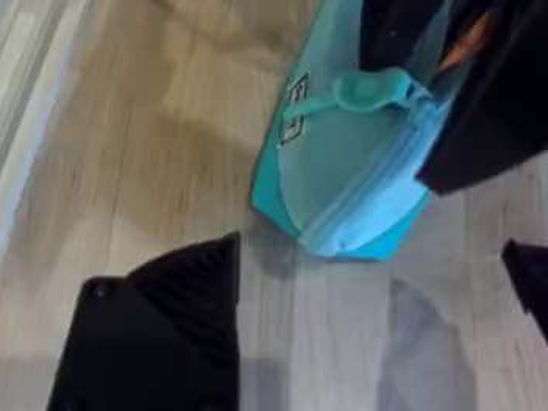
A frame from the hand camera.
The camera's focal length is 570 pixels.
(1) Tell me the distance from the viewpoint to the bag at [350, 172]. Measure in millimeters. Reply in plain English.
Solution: The distance from the camera to the bag at [350, 172] comes out to 233 millimetres.
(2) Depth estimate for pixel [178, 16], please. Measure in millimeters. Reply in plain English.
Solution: As far as I can tell, pixel [178, 16] is 324 millimetres from the camera.
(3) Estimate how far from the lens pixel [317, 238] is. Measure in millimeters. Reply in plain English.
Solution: From the viewpoint of this photo, pixel [317, 238] is 250 millimetres away.
